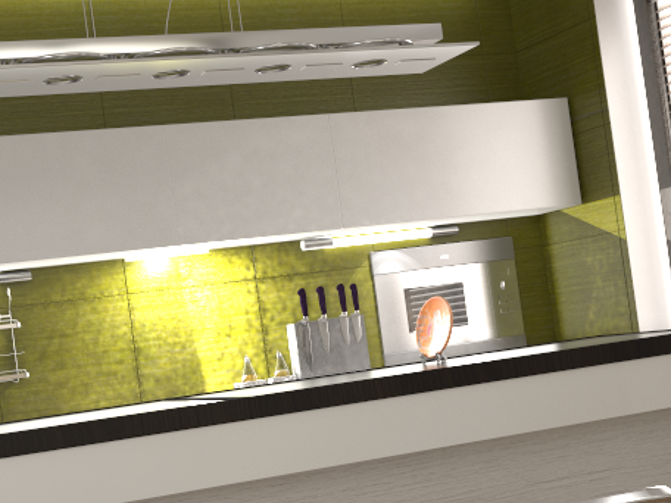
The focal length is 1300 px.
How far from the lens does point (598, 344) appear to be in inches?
137

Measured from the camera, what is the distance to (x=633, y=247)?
16.8 ft

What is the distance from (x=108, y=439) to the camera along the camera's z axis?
114 inches

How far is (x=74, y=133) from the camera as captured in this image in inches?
176

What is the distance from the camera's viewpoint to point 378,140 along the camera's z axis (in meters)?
4.96

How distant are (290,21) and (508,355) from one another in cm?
207

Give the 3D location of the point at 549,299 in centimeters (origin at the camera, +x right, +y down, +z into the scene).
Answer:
(90, 20, 560)

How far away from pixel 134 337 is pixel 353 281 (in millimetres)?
935

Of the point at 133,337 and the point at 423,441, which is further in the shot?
the point at 133,337

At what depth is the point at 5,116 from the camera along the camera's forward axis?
15.5 ft

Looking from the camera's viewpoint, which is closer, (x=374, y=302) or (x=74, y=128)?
(x=74, y=128)

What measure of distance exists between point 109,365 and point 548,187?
186 cm

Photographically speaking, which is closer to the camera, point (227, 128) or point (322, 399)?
point (322, 399)

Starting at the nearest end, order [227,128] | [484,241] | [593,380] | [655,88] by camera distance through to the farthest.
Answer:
[593,380]
[227,128]
[655,88]
[484,241]

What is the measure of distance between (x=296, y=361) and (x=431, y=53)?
1.66 meters

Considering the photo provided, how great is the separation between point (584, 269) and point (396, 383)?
2.32m

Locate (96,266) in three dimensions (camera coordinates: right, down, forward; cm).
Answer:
(-89, 6, 479)

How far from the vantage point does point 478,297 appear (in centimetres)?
544

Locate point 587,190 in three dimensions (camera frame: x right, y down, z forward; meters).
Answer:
(1.00, -0.24, 5.30)

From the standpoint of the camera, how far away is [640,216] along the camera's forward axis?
5.14 meters

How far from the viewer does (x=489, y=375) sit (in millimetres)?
3332

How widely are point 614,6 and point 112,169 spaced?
208 centimetres

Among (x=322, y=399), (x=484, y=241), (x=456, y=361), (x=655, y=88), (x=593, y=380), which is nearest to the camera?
(x=322, y=399)
